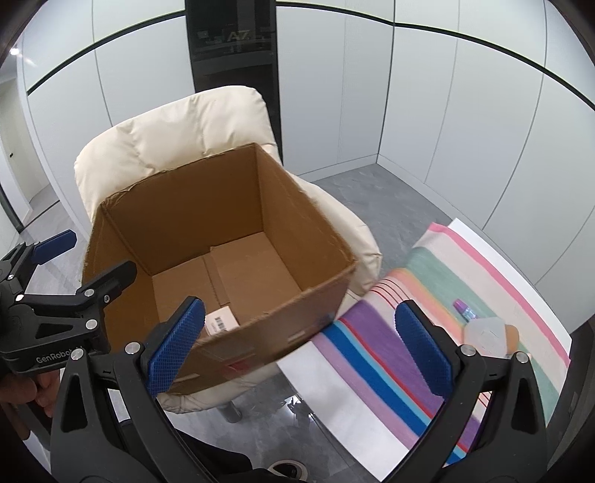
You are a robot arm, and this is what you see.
The small purple-capped bottle at <464, 309> or the white table at <335, 394>, which one's closer?
white table
The multicoloured striped cloth at <420, 294> or the surface at <241, 272>, farther from camera?
surface at <241, 272>
Tell me the distance from the viewpoint to the surface at <375, 364>. Measure in metres.
0.28
Please tell me whether the surface at <306, 51> or the surface at <189, 273> is farther from the camera.
surface at <306, 51>
From where this photo was taken, how far away is the surface at <175, 371> (metres)?
0.07
which is deeper the surface at <270, 136> or the surface at <474, 198>
surface at <474, 198>
